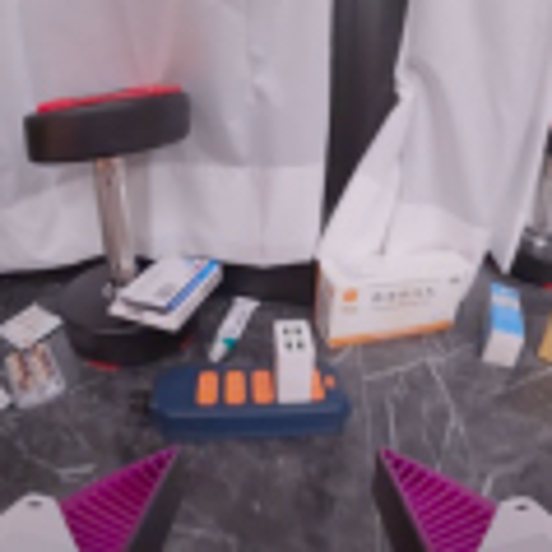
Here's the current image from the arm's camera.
Operator: Can you tell how far the point at (192, 48) is from the camera?
a. 33.6 centimeters b. 55.1 centimeters c. 148.9 centimeters d. 90.6 centimeters
Robot: a
Operator: camera to the point at (313, 470) distance pls
a. 29.6 centimeters b. 47.3 centimeters c. 11.6 centimeters d. 18.5 centimeters
Robot: a
Operator: Guess how far the point at (359, 229) is from the lens.
a. 85.9 centimeters b. 166.2 centimeters c. 44.4 centimeters
Robot: c
Operator: I'm trying to tell which is farther from the camera, the point at (368, 442) or the point at (122, 266).
a. the point at (368, 442) b. the point at (122, 266)
Robot: b
Operator: Give me the depth of the point at (484, 25).
a. 33.3 centimeters b. 17.9 centimeters
Robot: a
Operator: distance camera the point at (442, 340)
a. 22.5 centimeters b. 45.2 centimeters c. 90.7 centimeters
Robot: b
Operator: How far do you reckon the point at (359, 229) is from the point at (442, 340)?
a. 4.7 centimeters b. 31.3 centimeters c. 8.9 centimeters d. 16.7 centimeters
Robot: d
